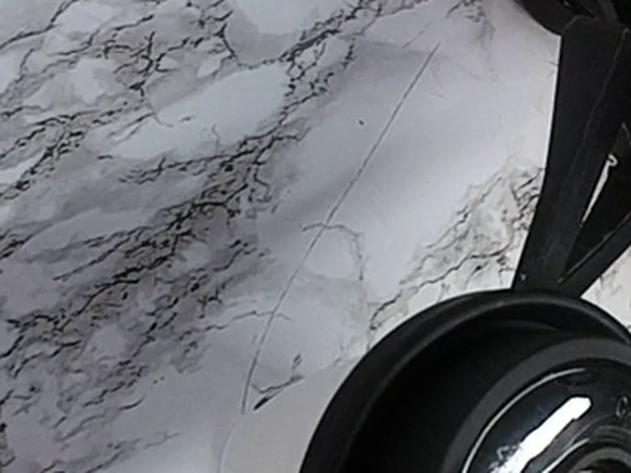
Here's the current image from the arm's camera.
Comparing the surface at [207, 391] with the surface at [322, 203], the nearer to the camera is the surface at [207, 391].
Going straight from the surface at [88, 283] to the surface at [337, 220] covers 9.3 centimeters.
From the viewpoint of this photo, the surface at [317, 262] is 22.3 centimeters away.
